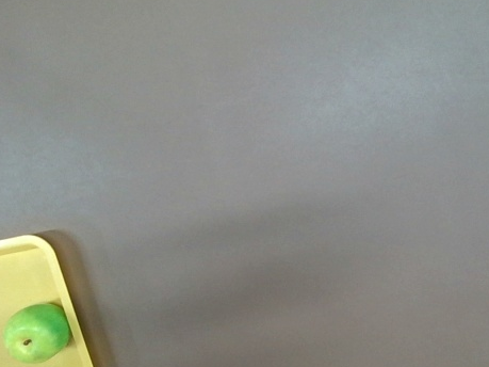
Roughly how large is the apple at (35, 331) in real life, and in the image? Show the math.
Real size ≈ 7.8 cm
Edges: (24, 308), (49, 358)
Apparent size = √((49 − 24)² + (358 − 308)²) = 56 px
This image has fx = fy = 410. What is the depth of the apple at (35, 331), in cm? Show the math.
Depth = focal length × real size / apparent size = 410 × 7.8 / 56 = 57.1 cm
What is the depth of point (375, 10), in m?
0.515
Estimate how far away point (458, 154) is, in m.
0.547
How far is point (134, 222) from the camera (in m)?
0.591
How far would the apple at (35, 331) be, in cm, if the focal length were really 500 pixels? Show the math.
Depth = focal length × real size / apparent size = 500 × 7.8 / 56 = 69.6 cm
